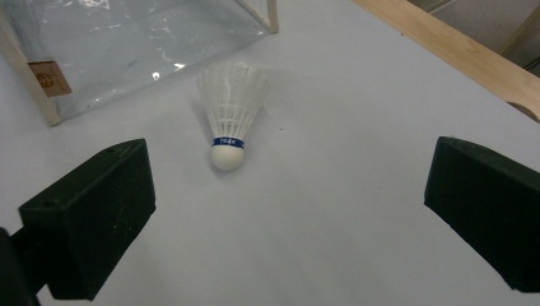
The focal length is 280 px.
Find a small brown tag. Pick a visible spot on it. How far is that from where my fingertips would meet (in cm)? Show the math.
Where the fingertips would meet: at (291, 169), depth ≈ 11.2 cm
Small brown tag: at (43, 78), depth ≈ 21.5 cm
Forward = object depth − fingertip depth = 21.5 − 11.2 = 10.3 cm
Right of the fingertips ≈ -18.5 cm
Down from the fingertips ≈ -6.5 cm
Straight-line distance = √(forward² + right² + down²) = √(10.3² + (-18.5)² + (-6.5)²) = 22.1 cm
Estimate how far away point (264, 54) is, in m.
0.301
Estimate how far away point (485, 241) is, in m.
0.072
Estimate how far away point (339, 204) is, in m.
0.218
